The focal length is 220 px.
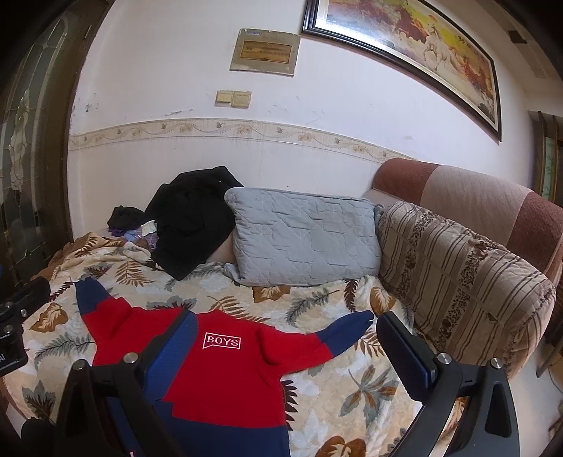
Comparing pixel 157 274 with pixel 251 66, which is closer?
pixel 157 274

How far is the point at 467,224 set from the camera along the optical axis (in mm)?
485

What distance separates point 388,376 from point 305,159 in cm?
98.2

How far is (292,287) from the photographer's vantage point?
697mm

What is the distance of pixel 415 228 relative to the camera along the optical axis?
2.086 feet

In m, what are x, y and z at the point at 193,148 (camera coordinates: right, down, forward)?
(-0.455, -0.495, 0.923)

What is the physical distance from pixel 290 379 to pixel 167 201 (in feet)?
2.72

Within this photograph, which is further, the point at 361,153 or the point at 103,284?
the point at 361,153

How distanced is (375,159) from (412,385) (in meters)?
1.22

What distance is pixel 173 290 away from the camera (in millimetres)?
603

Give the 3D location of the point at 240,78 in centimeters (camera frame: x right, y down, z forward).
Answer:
(-22.4, -83.7, 81.3)

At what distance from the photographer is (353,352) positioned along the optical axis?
0.48m

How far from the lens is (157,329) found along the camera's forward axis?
0.42 meters

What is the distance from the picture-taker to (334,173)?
3.498 feet

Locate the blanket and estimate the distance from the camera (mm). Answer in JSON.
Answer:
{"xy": [337, 386], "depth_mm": 383}

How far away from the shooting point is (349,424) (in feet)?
0.97

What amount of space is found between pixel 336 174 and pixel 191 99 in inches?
33.68

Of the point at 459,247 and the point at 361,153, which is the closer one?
the point at 459,247
